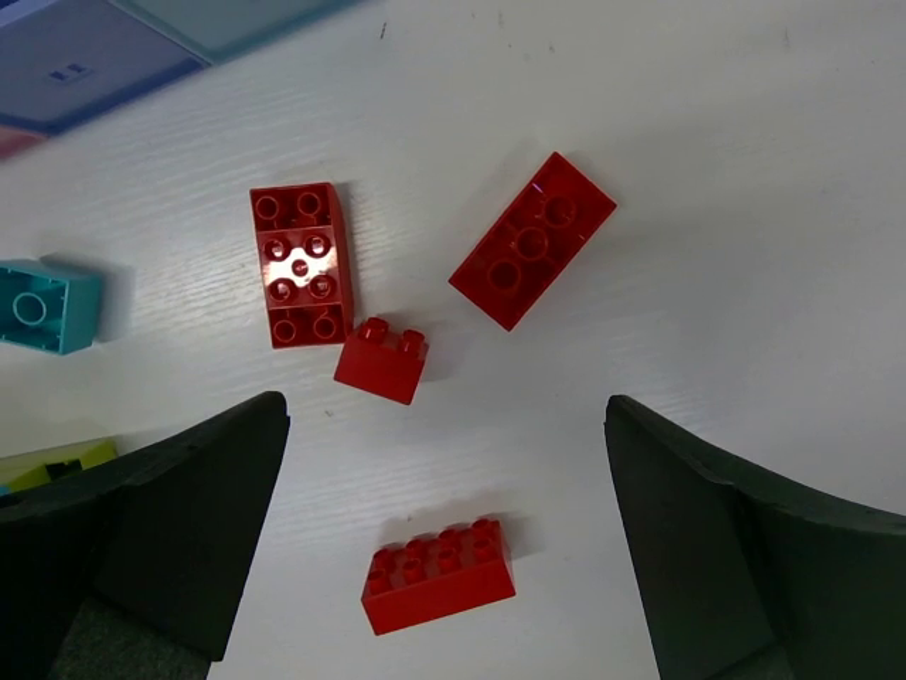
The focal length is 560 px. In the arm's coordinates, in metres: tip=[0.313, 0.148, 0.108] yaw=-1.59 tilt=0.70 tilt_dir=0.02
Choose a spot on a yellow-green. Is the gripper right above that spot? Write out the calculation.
Yellow-green: pixel (36, 468)
Going straight down, the gripper lands at: (462, 343)
Error right in the picture ~ -0.176 m
Error up in the picture ~ -0.049 m
Picture right, in the arm's axes = (cos(yaw), sin(yaw)) = (cos(-1.59), sin(-1.59)) = (-0.019, -1.000)
Picture up, in the arm's axes = (-sin(yaw), cos(yaw)) = (1.000, -0.019)
Move = error right * picture right + error up * picture up = -0.176 * (-0.019, -1.000) + (-0.049) * (1.000, -0.019) = (-0.046, 0.177) m
Target = tip + move = (0.313, 0.148) + (-0.046, 0.177) = (0.267, 0.325) m
Length of the move = sqrt((-0.046)**2 + 0.177**2) = 0.183 m
Lined up (within 0.02 m)? 0.183 >= 0.02, so no
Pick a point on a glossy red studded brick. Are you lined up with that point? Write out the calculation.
Glossy red studded brick: pixel (561, 208)
Going straight down, the gripper lands at: (462, 343)
Error right in the picture ~ 0.039 m
Error up in the picture ~ 0.056 m
Picture right, in the arm's axes = (cos(yaw), sin(yaw)) = (cos(-1.59), sin(-1.59)) = (-0.019, -1.000)
Picture up, in the arm's axes = (-sin(yaw), cos(yaw)) = (1.000, -0.019)
Move = error right * picture right + error up * picture up = 0.039 * (-0.019, -1.000) + 0.056 * (1.000, -0.019) = (0.055, -0.040) m
Target = tip + move = (0.313, 0.148) + (0.055, -0.040) = (0.368, 0.108) m
Length of the move = sqrt(0.055**2 + (-0.040)**2) = 0.068 m
Lined up (within 0.02 m)? 0.068 >= 0.02, so no
